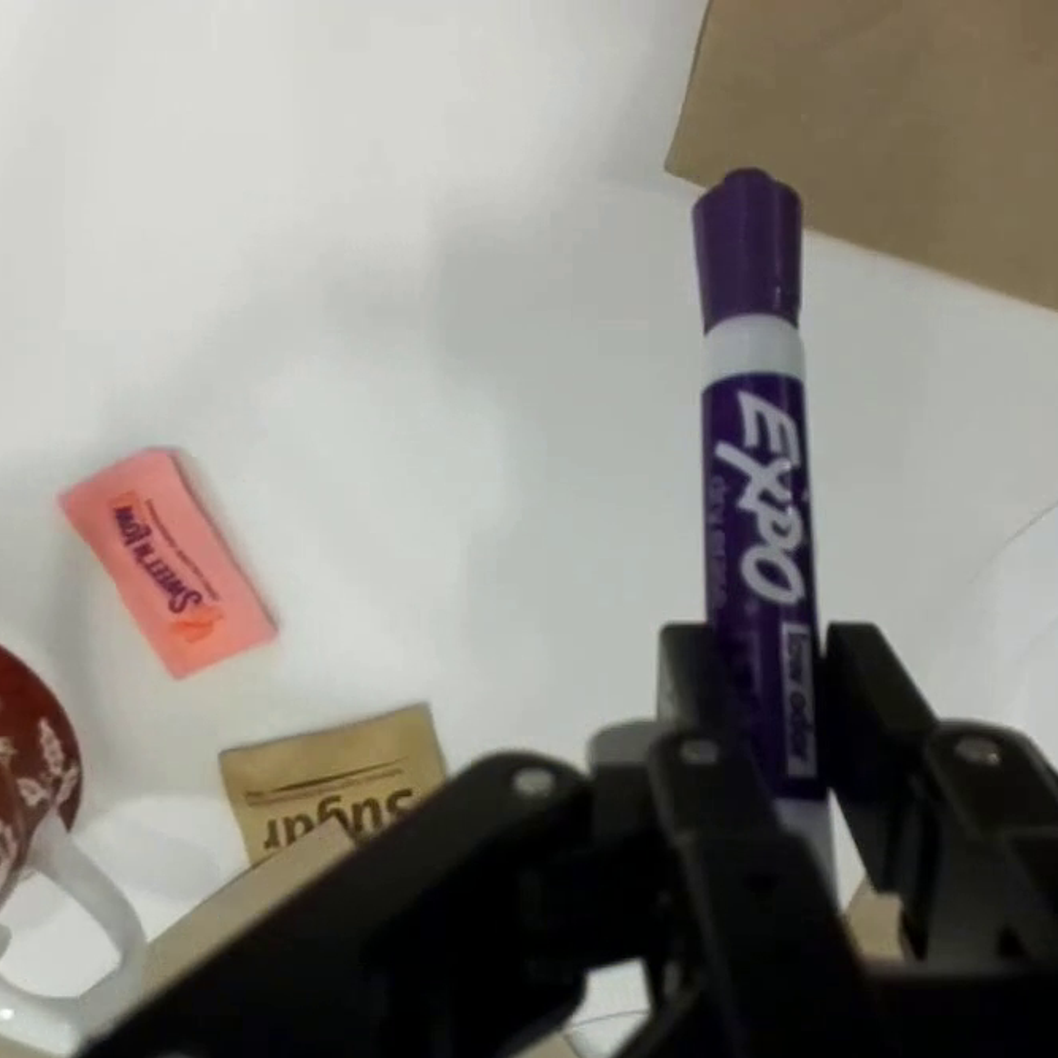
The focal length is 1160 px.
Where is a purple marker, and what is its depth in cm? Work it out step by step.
Position in the image: (755, 521)
Edges: (705, 526), (811, 521)
Size in pixels = √((811 - 705)² + (526 - 521)²) = 106 px
Real size ≈ 1.6 cm
Depth = focal length × real size / size in pixels = 1160 × 1.6 / 106 = 17.5 cm
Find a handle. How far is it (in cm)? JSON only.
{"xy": [43, 1020], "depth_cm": 26.8}
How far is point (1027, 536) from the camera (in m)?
0.322
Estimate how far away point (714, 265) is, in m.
0.186
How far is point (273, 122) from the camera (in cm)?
28.5
